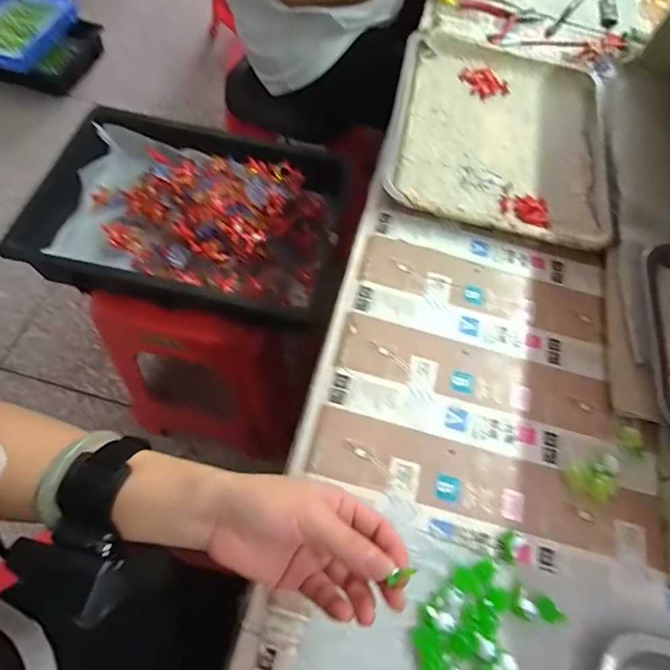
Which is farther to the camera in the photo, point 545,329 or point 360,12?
point 360,12

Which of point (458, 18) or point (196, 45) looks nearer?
point (458, 18)

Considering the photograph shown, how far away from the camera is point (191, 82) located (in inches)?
77.53

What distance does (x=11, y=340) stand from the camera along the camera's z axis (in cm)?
124.7

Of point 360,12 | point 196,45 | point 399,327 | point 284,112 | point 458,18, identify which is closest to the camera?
point 399,327

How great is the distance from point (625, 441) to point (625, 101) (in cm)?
47.2

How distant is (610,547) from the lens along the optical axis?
1.241 ft

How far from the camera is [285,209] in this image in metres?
0.729

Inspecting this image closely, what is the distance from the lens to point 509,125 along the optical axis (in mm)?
591

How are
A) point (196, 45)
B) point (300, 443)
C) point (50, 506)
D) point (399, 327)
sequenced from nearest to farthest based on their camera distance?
point (50, 506)
point (300, 443)
point (399, 327)
point (196, 45)

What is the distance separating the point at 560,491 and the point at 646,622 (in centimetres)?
10.2

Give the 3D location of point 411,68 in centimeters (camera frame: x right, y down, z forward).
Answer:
(9.8, -34.0, 59.8)

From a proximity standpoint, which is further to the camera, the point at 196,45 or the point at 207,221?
the point at 196,45

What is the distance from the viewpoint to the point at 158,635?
1.309ft

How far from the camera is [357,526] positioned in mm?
287

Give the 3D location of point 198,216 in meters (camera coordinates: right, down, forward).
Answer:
(-0.202, -0.175, 0.689)

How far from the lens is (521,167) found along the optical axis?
55.9cm

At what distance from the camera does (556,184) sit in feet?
1.803

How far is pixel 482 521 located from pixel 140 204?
2.263 feet

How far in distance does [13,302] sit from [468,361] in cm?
131.7

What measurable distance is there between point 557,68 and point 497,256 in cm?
34.2

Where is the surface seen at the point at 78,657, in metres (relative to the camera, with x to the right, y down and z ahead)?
(-0.208, 0.261, 0.379)

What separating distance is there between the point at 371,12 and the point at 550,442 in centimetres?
82.2
